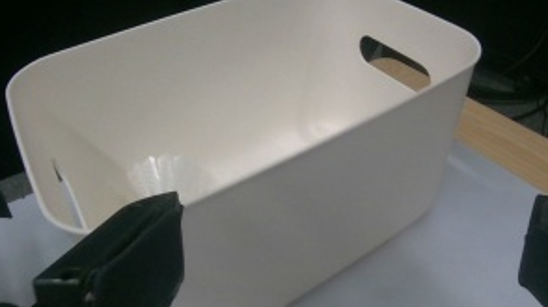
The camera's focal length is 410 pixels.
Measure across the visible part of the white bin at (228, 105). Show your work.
Physical size ≈ 22.4 cm
Edges: (217, 4), (312, 288)
Size in pixels = sqrt((312 - 217)^2 + (288 - 4)^2) = 299 px
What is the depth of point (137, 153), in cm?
33.3
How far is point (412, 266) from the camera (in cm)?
30.8
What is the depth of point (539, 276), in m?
0.086
